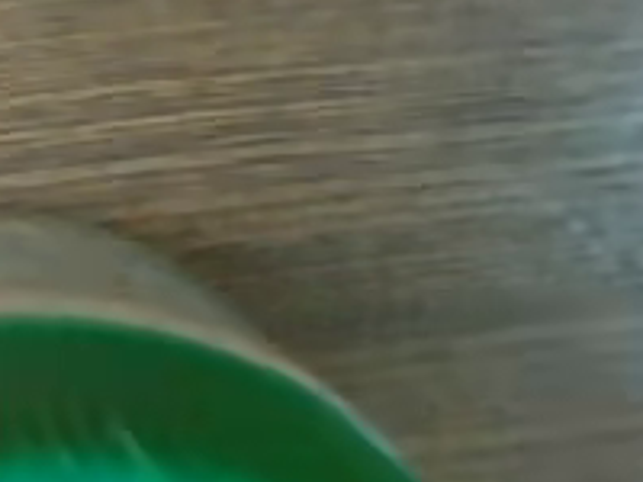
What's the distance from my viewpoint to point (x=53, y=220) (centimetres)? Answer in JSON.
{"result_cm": 11.8}
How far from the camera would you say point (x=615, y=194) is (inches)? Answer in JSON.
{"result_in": 5.4}
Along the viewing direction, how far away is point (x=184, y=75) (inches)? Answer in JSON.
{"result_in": 4.8}
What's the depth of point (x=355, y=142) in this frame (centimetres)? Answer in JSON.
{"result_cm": 12.8}
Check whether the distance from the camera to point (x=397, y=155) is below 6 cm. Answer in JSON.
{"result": false}
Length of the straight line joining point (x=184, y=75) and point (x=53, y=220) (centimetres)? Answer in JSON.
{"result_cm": 2.2}
